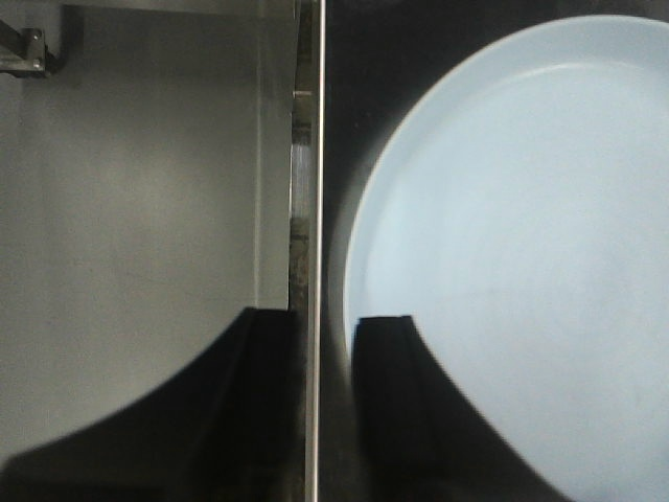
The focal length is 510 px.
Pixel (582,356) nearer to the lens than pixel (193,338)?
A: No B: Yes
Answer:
B
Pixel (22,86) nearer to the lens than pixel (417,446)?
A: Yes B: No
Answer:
B
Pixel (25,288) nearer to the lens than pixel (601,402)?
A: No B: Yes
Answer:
A
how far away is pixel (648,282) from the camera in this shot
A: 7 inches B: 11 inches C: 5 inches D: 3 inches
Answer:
A
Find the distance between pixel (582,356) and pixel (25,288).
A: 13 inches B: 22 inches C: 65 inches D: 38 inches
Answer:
D
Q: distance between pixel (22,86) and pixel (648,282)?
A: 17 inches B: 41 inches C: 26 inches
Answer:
B
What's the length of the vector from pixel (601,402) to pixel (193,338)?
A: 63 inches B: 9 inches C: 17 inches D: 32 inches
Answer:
D
